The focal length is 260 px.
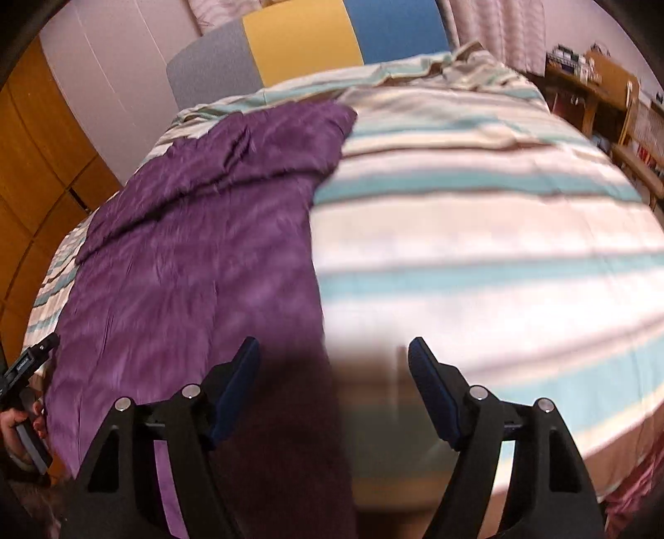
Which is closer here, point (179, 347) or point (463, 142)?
point (179, 347)

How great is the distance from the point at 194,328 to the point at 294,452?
117 millimetres

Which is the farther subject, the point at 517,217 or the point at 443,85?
the point at 443,85

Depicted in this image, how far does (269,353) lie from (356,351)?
0.165 feet

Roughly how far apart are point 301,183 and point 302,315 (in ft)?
0.458

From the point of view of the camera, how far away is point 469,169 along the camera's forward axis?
21.2 cm

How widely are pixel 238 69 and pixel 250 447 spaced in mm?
1085

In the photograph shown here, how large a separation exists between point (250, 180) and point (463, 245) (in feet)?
0.714

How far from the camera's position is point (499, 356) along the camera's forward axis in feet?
0.393

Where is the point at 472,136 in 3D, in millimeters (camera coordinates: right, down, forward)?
(168, -169, 239)

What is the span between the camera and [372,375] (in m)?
0.134

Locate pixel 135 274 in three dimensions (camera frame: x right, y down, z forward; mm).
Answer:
(-210, -4, 214)

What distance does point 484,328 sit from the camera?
132 mm

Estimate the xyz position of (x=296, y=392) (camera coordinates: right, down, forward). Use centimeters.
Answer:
(-1.9, 6.2, 12.8)

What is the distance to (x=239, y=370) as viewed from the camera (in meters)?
0.089

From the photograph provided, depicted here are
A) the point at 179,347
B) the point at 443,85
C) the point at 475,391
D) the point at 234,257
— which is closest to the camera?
the point at 475,391

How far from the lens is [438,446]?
0.102 m

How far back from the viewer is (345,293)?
0.552ft

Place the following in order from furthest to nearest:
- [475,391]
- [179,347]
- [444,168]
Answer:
[444,168]
[179,347]
[475,391]

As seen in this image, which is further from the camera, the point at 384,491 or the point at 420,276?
the point at 420,276

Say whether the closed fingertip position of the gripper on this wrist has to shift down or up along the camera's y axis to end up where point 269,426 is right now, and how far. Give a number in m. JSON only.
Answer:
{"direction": "down", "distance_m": 0.043}

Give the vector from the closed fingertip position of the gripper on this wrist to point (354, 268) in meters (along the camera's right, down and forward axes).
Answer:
(0.014, -0.043, 0.049)

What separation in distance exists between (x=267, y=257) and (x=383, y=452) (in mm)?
150

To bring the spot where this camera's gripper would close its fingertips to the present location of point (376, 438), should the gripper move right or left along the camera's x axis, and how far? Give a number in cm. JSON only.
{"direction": "right", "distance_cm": 2.2}

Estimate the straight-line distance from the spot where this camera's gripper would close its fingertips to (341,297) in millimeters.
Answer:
45

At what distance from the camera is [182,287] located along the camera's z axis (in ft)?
0.631

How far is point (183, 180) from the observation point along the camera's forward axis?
9.75 inches
